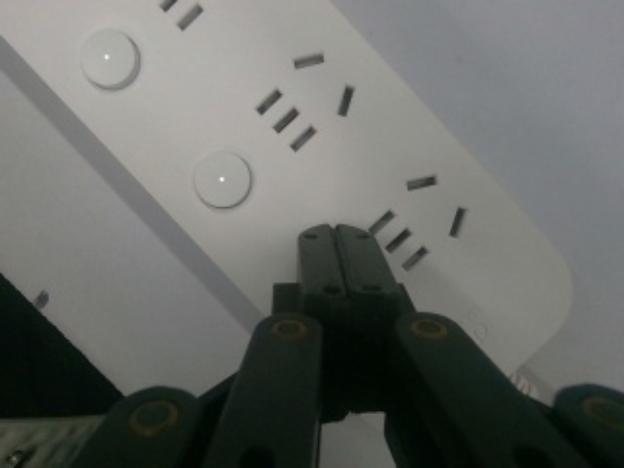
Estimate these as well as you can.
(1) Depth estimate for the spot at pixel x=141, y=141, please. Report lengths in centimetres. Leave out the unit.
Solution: 11
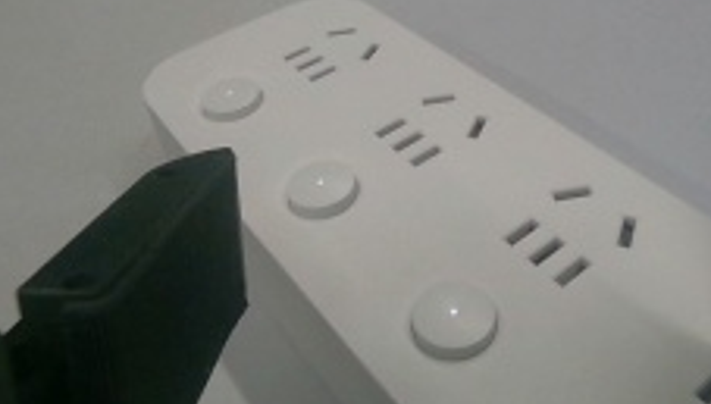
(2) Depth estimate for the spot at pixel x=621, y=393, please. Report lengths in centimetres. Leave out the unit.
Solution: 10
